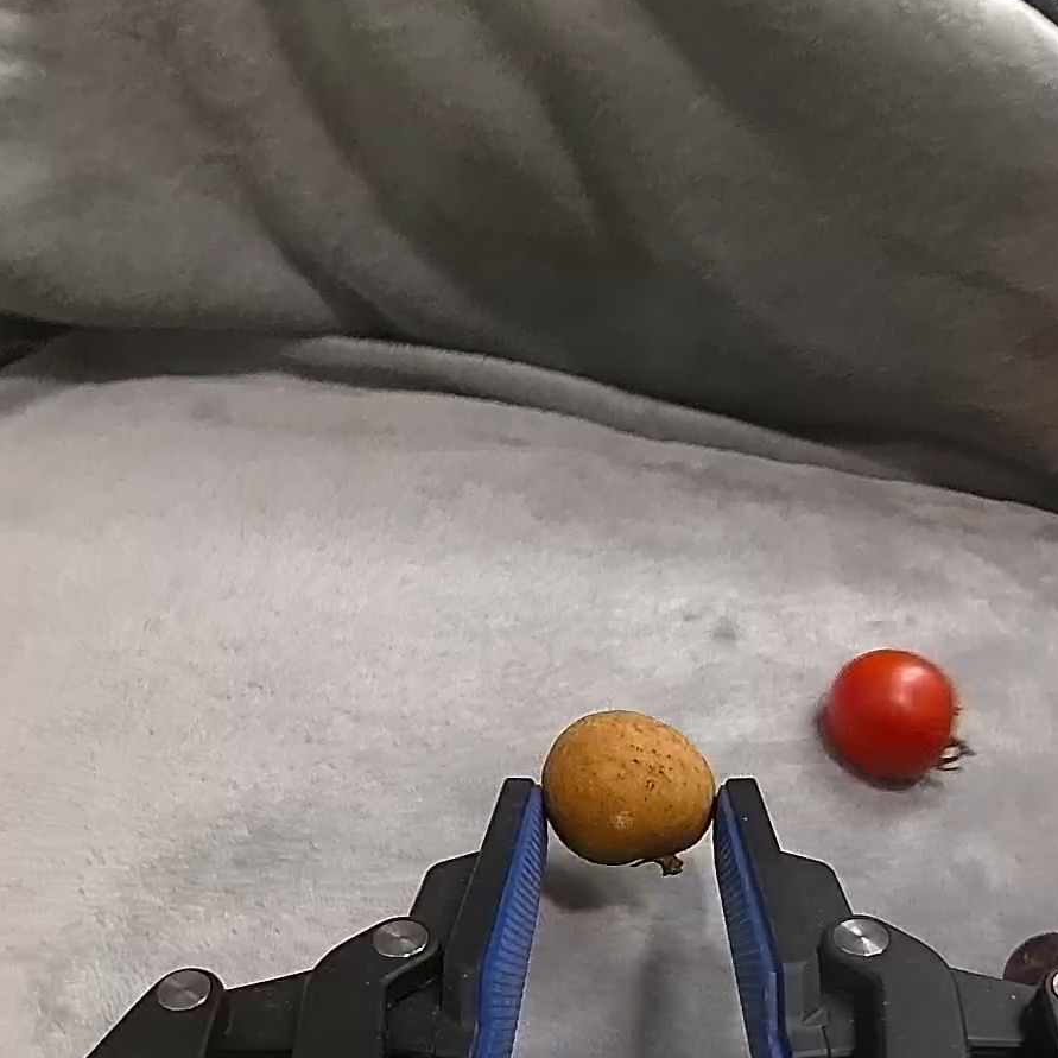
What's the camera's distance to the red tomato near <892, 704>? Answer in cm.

Around 16.3 cm.

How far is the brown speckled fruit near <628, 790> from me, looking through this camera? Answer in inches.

Around 4.4 in.

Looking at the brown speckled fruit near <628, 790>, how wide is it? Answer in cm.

Around 2.8 cm.

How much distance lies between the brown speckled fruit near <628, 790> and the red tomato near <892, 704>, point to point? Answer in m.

Around 0.080 m.

